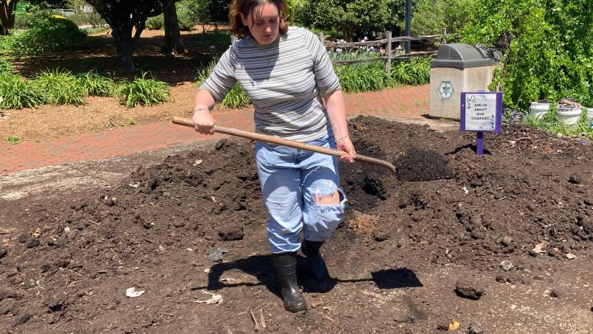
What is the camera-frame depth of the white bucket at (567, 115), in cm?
769.1
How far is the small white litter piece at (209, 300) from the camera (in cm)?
347.1
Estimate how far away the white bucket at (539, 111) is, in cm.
785.2
